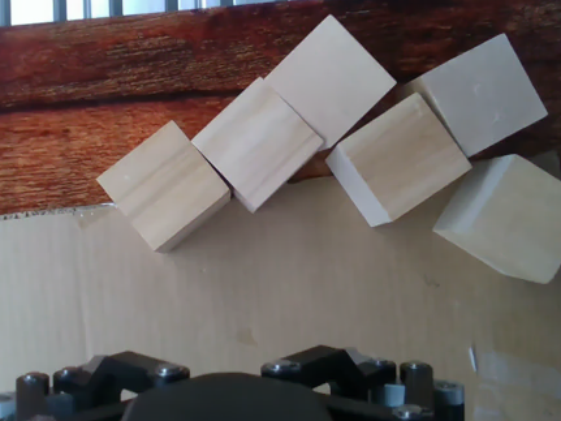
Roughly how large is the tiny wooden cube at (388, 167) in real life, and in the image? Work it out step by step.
Actual size ≈ 7.6 cm
Edge pixels: (349, 194), (444, 129)
Size in pixels = sqrt((444 - 349)^2 + (194 - 129)^2) = 115 px
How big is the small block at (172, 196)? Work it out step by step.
Actual size ≈ 6.2 cm
Edge pixels: (134, 149), (196, 226)
Size in pixels = sqrt((196 - 134)^2 + (226 - 149)^2) = 99 px
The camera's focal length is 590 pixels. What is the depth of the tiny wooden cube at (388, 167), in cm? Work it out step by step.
Depth = focal length * actual size / size in pixels = 590 * 7.6 / 115 = 39.0 cm
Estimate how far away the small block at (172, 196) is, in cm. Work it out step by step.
Depth = focal length * actual size / size in pixels = 590 * 6.2 / 99 = 36.9 cm
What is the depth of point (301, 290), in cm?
42.0
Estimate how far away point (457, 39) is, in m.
0.429
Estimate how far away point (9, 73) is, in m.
0.423
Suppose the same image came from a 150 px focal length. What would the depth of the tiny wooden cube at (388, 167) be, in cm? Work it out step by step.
Depth = focal length * actual size / size in pixels = 150 * 7.6 / 115 = 9.9 cm
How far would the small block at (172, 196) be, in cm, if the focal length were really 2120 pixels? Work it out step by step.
Depth = focal length * actual size / size in pixels = 2120 * 6.2 / 99 = 132.8 cm
